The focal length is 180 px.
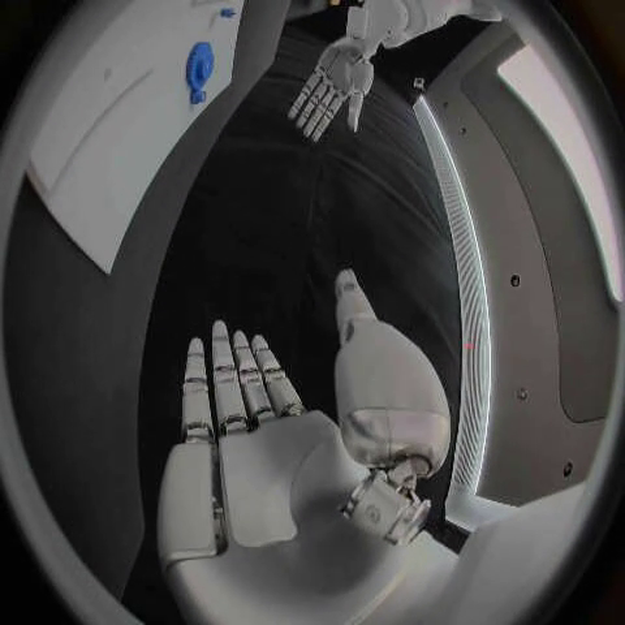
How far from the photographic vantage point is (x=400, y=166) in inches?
45.49

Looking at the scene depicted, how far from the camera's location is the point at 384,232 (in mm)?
918

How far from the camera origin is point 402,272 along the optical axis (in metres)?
0.910

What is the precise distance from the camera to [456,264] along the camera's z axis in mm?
1214

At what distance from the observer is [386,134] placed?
119.0cm

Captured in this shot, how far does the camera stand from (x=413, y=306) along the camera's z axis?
892 mm

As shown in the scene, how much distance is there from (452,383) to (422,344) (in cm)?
40.7

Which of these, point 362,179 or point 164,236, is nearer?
point 164,236

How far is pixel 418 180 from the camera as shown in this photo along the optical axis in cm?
123.2

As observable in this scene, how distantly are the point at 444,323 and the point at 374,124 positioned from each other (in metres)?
1.437

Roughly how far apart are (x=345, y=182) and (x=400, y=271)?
50.5 cm

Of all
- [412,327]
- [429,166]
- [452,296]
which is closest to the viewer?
[412,327]

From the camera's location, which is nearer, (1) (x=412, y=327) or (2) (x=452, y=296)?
(1) (x=412, y=327)

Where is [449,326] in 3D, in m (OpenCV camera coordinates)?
(0.993, 0.087, 1.013)

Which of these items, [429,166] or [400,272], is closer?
[400,272]

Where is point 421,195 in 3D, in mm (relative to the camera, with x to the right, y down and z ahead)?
(940, -776, 1188)

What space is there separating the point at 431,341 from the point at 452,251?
0.851 m

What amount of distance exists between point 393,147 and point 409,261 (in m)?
0.942

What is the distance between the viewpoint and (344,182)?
0.876 m

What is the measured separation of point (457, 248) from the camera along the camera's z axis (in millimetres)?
1215

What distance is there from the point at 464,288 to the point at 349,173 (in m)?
1.198

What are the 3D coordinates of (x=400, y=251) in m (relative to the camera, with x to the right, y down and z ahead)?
(0.535, -0.278, 0.937)

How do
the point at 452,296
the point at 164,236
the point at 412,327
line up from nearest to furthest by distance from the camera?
1. the point at 164,236
2. the point at 412,327
3. the point at 452,296
